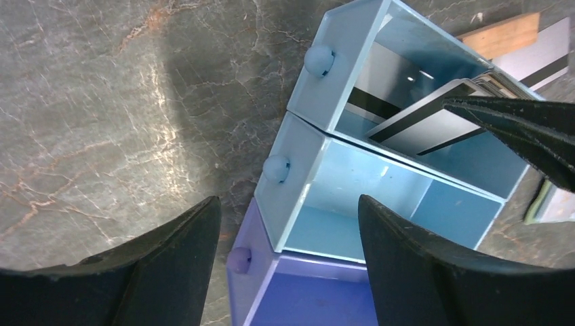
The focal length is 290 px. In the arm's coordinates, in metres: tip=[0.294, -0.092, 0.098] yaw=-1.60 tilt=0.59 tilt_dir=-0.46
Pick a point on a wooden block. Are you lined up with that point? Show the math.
Wooden block: at (502, 37)
Spot straight below the gripper: (269, 169)
Gap right in the image ≈ 0.200 m
Gap up in the image ≈ 0.084 m
Image right, in the arm's axes = (cos(yaw), sin(yaw)) = (cos(-1.60), sin(-1.60)) = (-0.029, -1.000)
Image up, in the arm's axes = (-sin(yaw), cos(yaw)) = (1.000, -0.029)
Move = gap right * image right + gap up * image up = 0.200 * (-0.029, -1.000) + 0.084 * (1.000, -0.029) = (0.078, -0.202) m
Goal = tip + move = (0.294, -0.092) + (0.078, -0.202) = (0.372, -0.294) m
Length of the move = sqrt(0.078^2 + (-0.202)^2) = 0.217 m
Lined up (within 0.02 m)? 0.217 >= 0.02, so no
